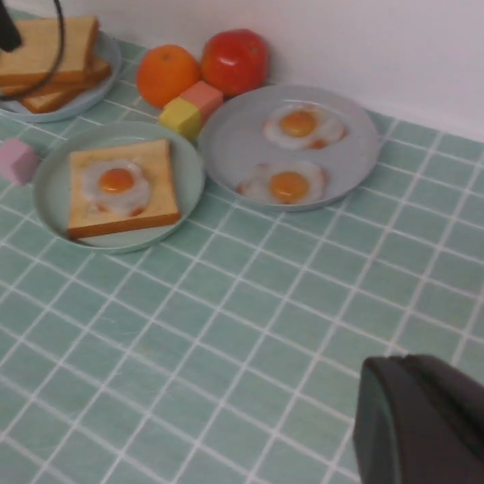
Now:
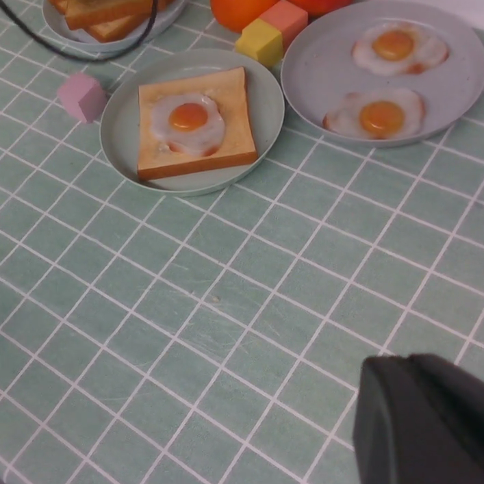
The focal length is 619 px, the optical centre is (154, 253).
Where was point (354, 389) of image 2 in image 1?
[270, 430]
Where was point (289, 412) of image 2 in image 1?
[212, 455]
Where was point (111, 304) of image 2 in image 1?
[40, 356]
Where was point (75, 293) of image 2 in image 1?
[5, 346]
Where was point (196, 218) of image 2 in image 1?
[123, 274]
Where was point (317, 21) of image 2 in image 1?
[231, 101]
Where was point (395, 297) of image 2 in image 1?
[306, 345]
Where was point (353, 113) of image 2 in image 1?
[264, 181]
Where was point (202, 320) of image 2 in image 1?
[129, 369]
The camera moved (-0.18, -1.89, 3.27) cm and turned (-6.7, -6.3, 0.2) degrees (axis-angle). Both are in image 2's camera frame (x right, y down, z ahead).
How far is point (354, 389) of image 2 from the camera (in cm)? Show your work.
In image 1: (270, 430)
Lens distortion: small
Without the rotation = (270, 430) rotated by (6.7, 6.3, -0.2) degrees = (339, 357)
Shift in y = 357 - 389 = -32 px
Pixels from centre = 357 - 253 = 104 px
Depth = (focal length * move down - pixels from centre * move ahead) / shift = (619 * (-1.89) - 104 * 3.27) / (-32) = (-1169.91 - 340.08) / (-32) = -1509.99 / (-32) = 47.2 cm
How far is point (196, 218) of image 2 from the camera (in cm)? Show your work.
In image 1: (123, 274)
Lens distortion: small
Without the rotation = (123, 274) rotated by (6.7, 6.3, -0.2) degrees = (191, 201)
Shift in y = 201 - 218 = -17 px
Pixels from centre = 201 - 253 = -52 px
Depth = (focal length * move down - pixels from centre * move ahead) / shift = (619 * (-1.89) - (-52) * 3.27) / (-17) = (-1169.91 - (-170.04)) / (-17) = -999.87 / (-17) = 58.8 cm
